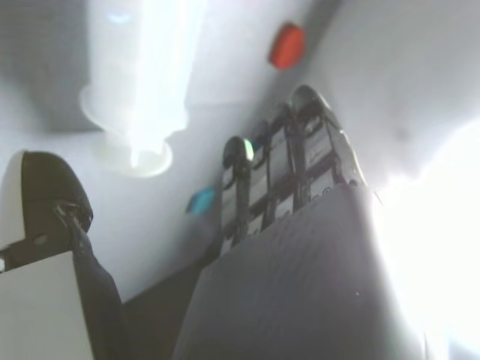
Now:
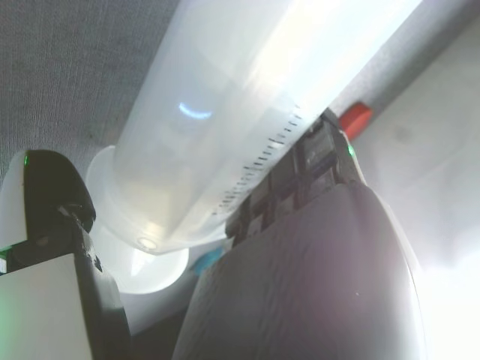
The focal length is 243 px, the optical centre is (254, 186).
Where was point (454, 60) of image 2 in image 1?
out of view
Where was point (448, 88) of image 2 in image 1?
out of view
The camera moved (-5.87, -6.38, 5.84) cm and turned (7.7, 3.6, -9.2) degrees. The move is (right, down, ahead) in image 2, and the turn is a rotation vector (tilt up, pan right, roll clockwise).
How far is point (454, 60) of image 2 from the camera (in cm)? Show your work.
Same point in image 1: out of view, so can't triangulate
Depth by eye ≈ 30.5 cm
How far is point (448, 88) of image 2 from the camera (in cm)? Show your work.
Same point in image 1: out of view, so can't triangulate
Depth by eye ≈ 30.9 cm
